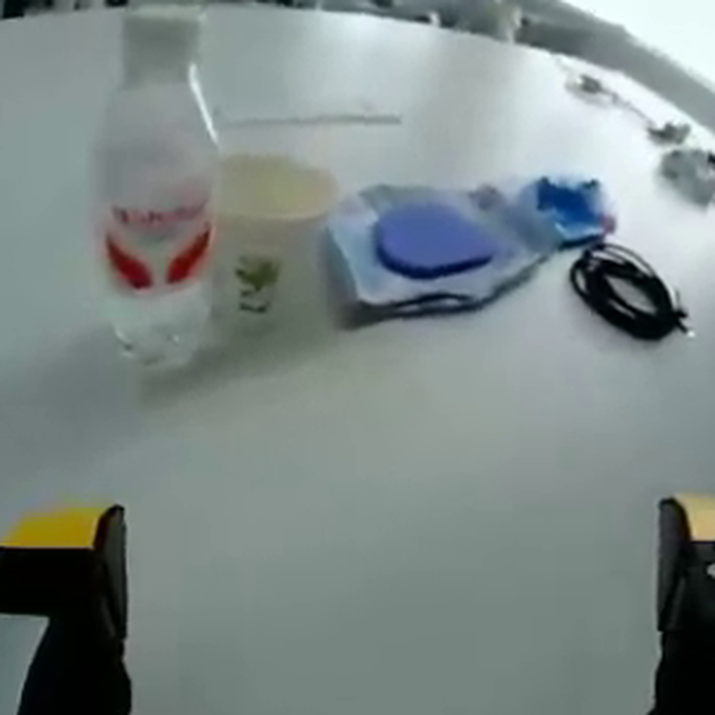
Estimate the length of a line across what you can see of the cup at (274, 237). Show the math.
Real size ≈ 10.1 cm
Opposite edges: (270, 324), (279, 156)
Size in pixels = sqrt((279 - 270)^2 + (324 - 156)^2) = 168 px
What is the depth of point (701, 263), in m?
0.549
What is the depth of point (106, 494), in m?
0.191
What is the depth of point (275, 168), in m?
0.271
